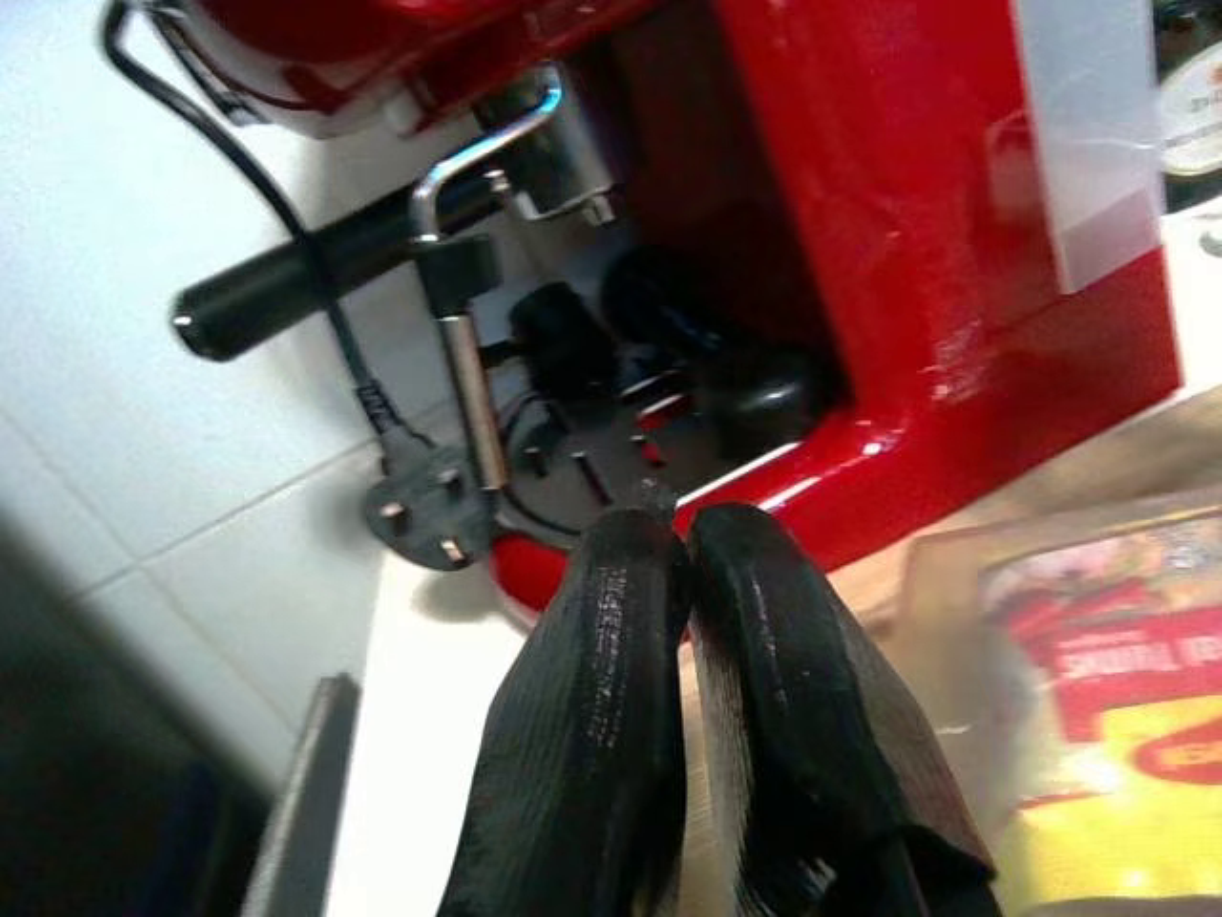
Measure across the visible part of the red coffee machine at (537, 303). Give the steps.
Actual size ≈ 33.3 cm
Edges: (178, 303), (1165, 303)
Size in the image = 1165 - 178 = 987 px
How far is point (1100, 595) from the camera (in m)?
0.19
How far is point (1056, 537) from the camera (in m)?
0.22
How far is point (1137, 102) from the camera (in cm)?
22.6
